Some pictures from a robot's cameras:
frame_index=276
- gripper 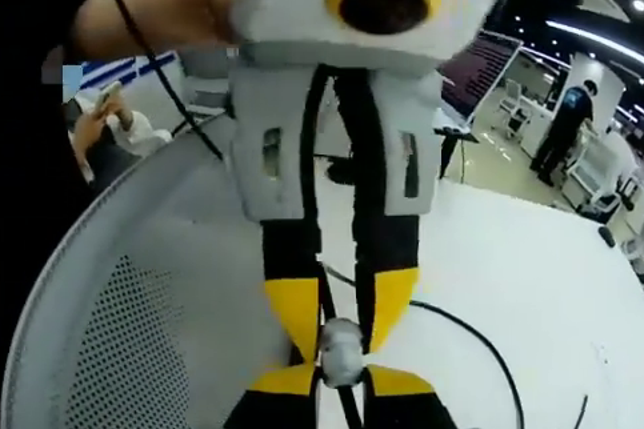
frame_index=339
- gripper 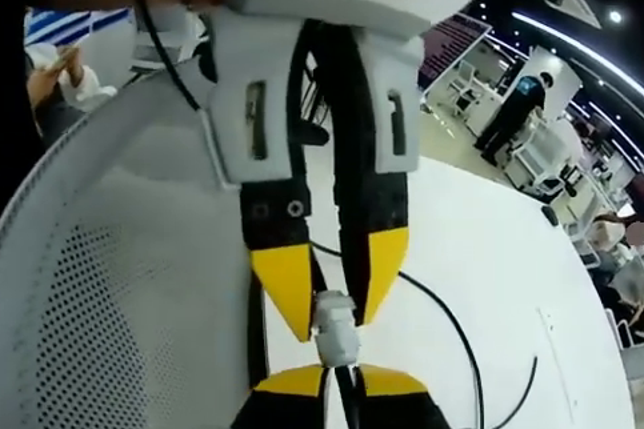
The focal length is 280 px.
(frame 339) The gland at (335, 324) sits 11 centimeters from the camera.
